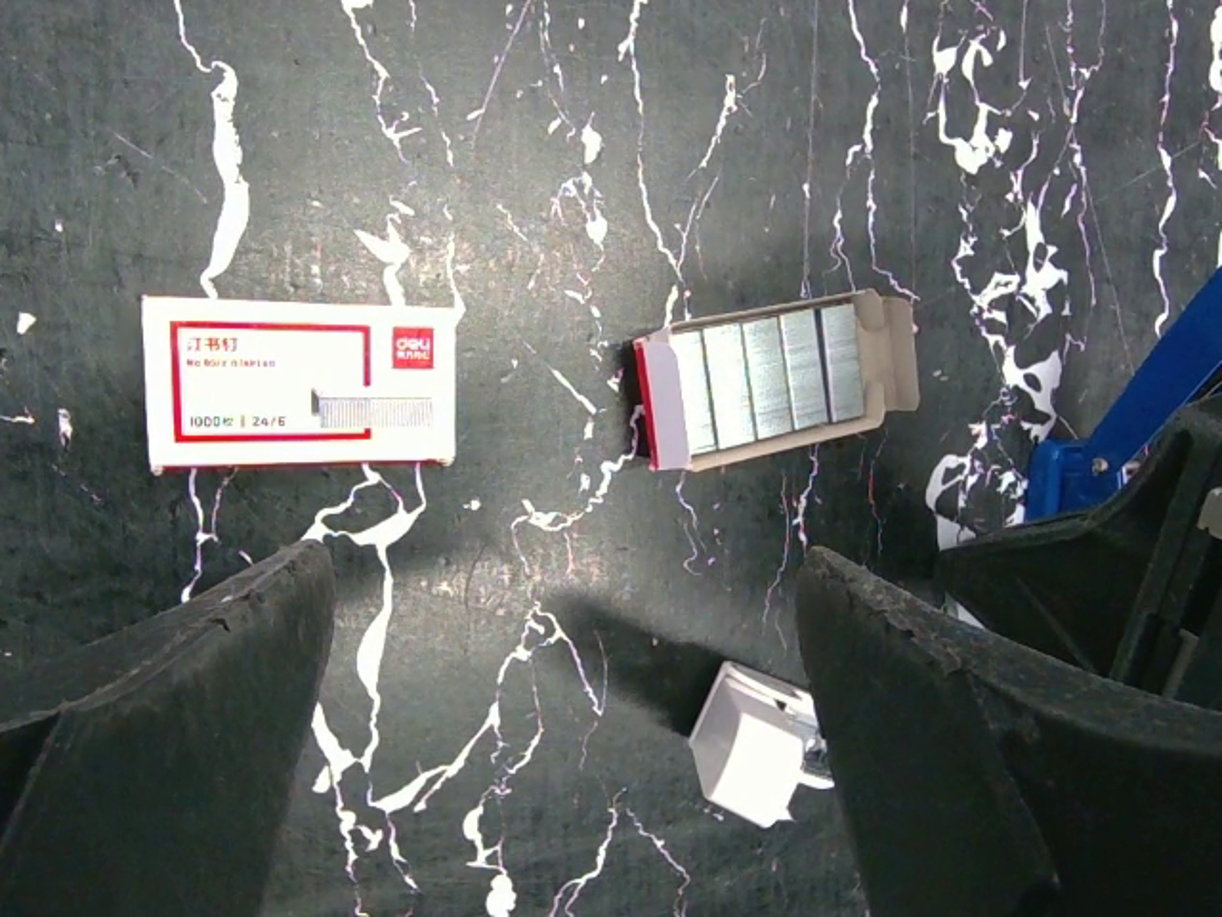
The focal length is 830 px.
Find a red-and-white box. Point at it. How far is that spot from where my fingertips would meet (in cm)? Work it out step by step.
Where the fingertips would meet: at (561, 565), depth ≈ 14.9 cm
Red-and-white box: at (298, 381), depth ≈ 18.9 cm
Ahead = object depth - fingertip depth = 18.9 - 14.9 = 4.0 cm
Right of the fingertips ≈ -6.1 cm
Down from the fingertips ≈ -3.7 cm
Straight-line distance = sqrt(ahead^2 + right^2 + down^2) = sqrt(4.0^2 + (-6.1)^2 + (-3.7)^2) = 8.2 cm
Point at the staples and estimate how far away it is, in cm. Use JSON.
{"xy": [764, 377], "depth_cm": 24.2}
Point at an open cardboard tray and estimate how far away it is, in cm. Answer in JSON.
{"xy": [884, 344], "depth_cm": 24.5}
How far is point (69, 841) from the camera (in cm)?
7.3
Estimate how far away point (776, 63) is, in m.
0.24
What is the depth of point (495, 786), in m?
0.23
